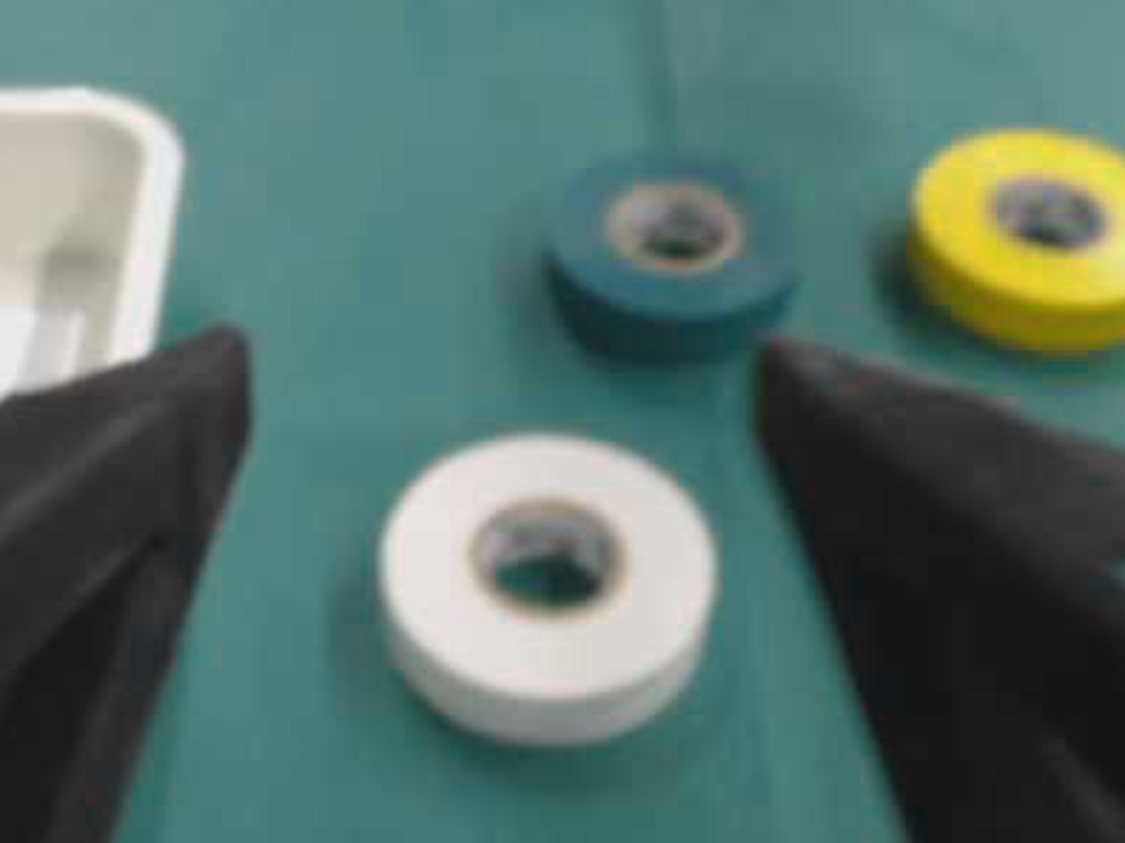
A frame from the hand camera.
> How wide does the hand have to open to take the white roll at column 582, row 673? (in inches) Round it.
~3 inches
> depth check: the yellow roll at column 1049, row 240 vs the white roll at column 582, row 673, which is farther
the yellow roll
